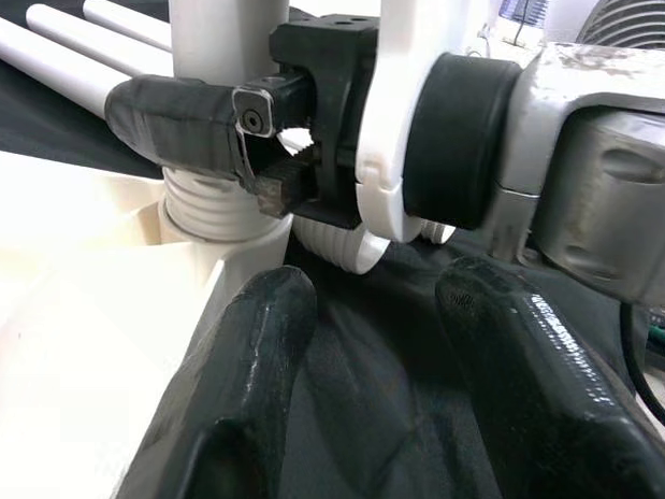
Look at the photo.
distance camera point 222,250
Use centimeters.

Somewhere near 16.3 centimeters.

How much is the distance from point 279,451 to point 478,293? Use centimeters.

That's roughly 4.3 centimeters.

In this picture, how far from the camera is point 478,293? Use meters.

About 0.078 meters.

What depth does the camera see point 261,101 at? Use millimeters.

The depth is 98 millimeters.

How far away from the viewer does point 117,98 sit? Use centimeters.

The camera is 13.7 centimeters from point 117,98.

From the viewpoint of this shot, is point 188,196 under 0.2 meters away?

Yes

